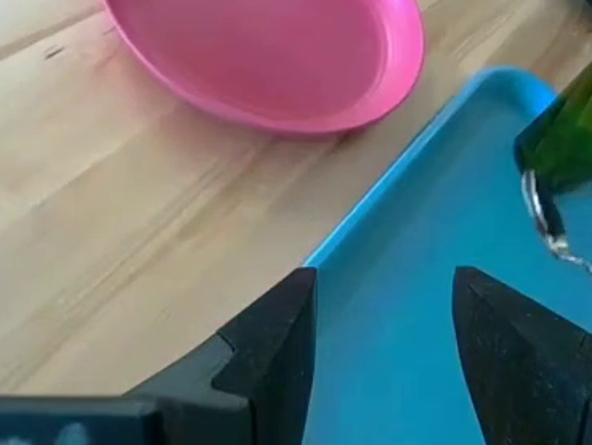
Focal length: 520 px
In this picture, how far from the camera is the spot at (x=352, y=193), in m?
0.377 m

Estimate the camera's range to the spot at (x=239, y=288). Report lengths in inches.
12.8 in

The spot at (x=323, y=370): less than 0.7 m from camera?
yes

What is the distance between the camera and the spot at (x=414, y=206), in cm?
38.7 cm

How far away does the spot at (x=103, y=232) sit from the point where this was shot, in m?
0.312 m

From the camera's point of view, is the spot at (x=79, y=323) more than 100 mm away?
yes

